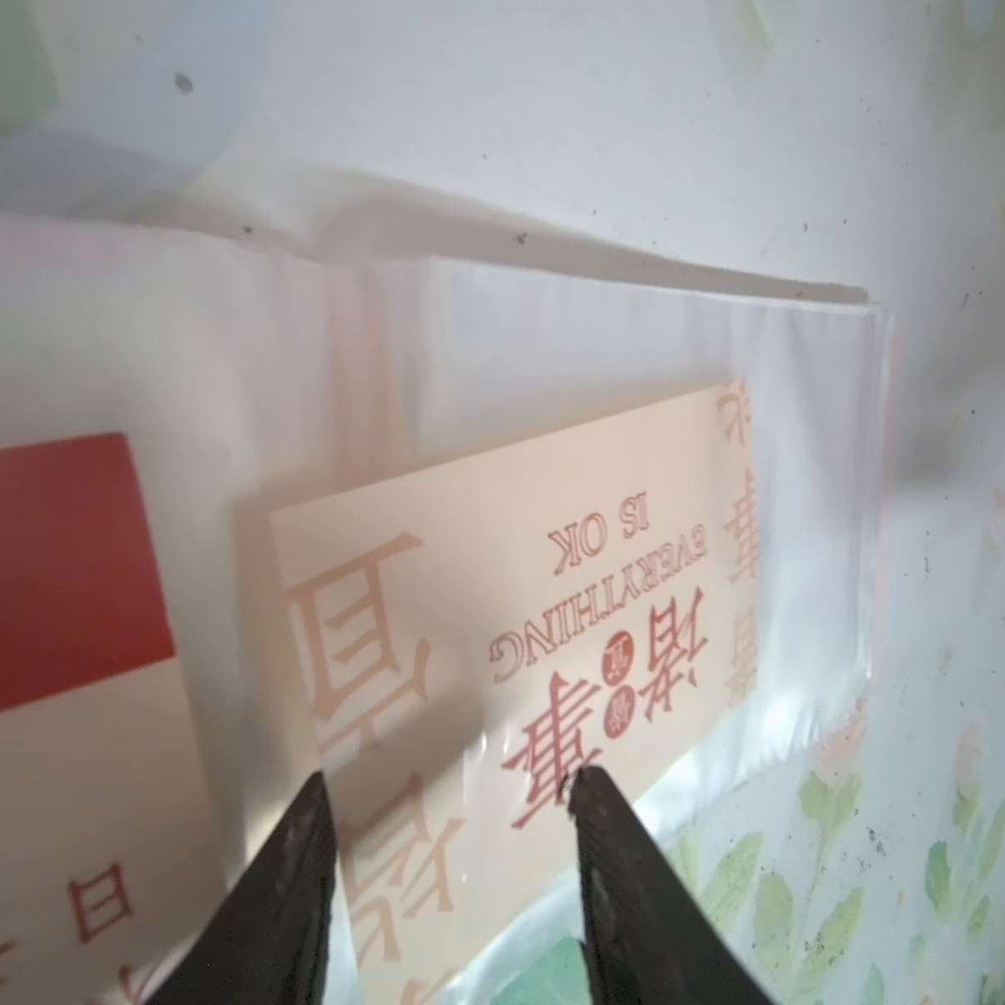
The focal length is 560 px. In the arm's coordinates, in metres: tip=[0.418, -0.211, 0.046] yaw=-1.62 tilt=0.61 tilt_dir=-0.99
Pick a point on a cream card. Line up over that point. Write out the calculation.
Cream card: at (522, 591)
Spot straight below the gripper: (428, 762)
Gap right in the picture ≈ 0.024 m
Gap up in the picture ≈ 0.027 m
Picture right, in the arm's axes = (cos(yaw), sin(yaw)) = (cos(-1.62), sin(-1.62)) = (-0.049, -0.999)
Picture up, in the arm's axes = (-sin(yaw), cos(yaw)) = (0.999, -0.049)
Move = gap right × picture right + gap up × picture up = 0.024 × (-0.049, -0.999) + 0.027 × (0.999, -0.049) = (0.026, -0.025) m
Goal = tip + move = (0.418, -0.211) + (0.026, -0.025) = (0.444, -0.236) m
Distance to move = √(0.026² + (-0.025)²) = 0.036 m
Lined up before moving (within 0.02 m)? 0.036 ≥ 0.02, so no
